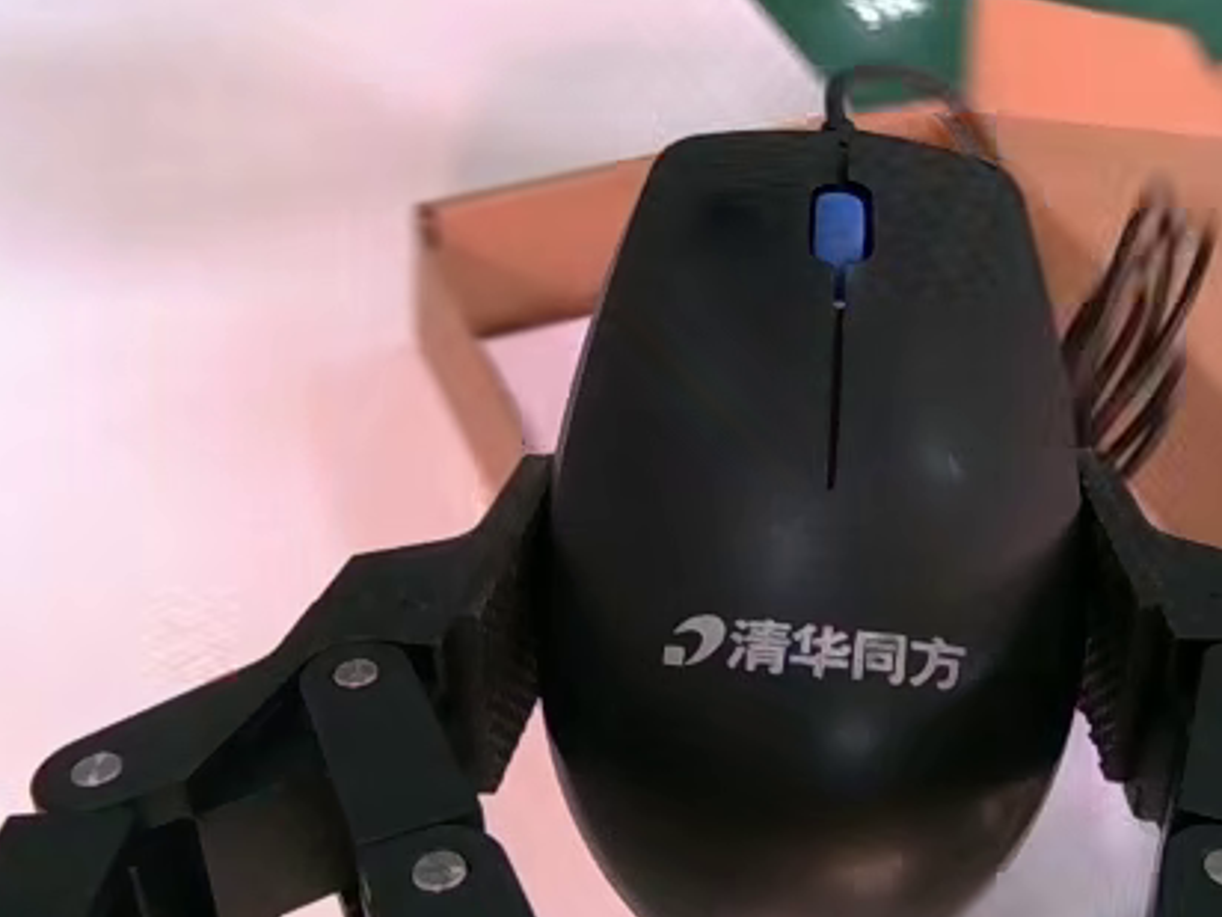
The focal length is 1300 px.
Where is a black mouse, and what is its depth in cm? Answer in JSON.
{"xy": [811, 580], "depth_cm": 12.3}
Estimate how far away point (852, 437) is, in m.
0.127
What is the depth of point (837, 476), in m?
0.126
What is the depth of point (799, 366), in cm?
13.1
